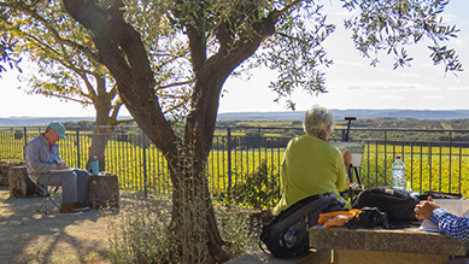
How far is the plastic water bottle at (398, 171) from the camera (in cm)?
521.5
